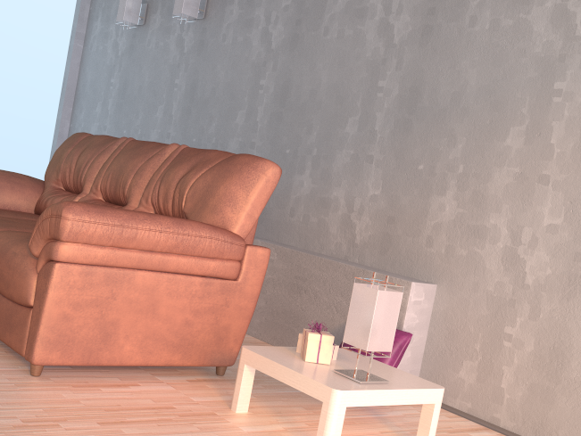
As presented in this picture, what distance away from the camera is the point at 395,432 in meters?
3.00

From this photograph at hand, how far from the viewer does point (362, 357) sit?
312 cm

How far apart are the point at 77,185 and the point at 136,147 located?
1.69 feet

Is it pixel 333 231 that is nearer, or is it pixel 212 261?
pixel 212 261

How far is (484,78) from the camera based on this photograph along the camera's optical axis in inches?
143

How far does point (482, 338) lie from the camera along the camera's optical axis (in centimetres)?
344

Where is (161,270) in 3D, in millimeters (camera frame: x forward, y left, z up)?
(3033, 496, -202)

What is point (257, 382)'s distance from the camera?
3.40 m

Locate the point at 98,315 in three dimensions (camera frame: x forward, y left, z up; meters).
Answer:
(2.92, 0.71, -0.36)

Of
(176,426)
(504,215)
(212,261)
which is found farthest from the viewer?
(504,215)

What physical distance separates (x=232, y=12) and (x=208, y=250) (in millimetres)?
2641

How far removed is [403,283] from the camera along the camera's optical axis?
3.60 meters

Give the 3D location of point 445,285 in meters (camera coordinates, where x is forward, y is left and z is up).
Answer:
(3.64, -0.72, -0.31)

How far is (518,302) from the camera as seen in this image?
10.9ft

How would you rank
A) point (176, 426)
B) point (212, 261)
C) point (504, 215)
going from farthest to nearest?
point (504, 215) > point (212, 261) > point (176, 426)

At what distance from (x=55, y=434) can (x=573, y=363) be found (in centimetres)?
197

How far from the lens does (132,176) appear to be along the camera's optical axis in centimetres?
391

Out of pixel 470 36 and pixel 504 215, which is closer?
pixel 504 215

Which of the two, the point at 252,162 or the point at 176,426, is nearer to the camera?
the point at 176,426

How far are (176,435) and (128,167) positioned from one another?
1.80 meters

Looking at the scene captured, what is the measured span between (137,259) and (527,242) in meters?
1.61

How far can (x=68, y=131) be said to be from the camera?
281 inches

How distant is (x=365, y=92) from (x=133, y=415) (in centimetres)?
227
